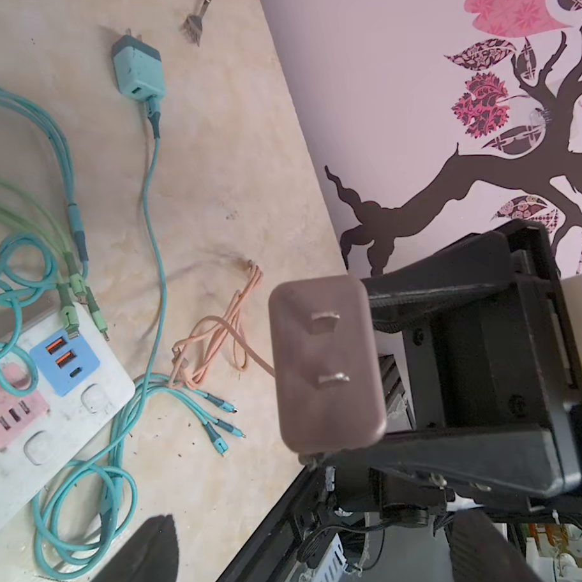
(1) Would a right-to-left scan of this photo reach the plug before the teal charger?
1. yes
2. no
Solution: 1
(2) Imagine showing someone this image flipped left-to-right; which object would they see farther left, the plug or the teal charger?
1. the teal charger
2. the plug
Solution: 2
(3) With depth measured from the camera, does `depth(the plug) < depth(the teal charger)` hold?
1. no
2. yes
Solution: 2
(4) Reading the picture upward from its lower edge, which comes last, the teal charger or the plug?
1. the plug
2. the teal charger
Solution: 2
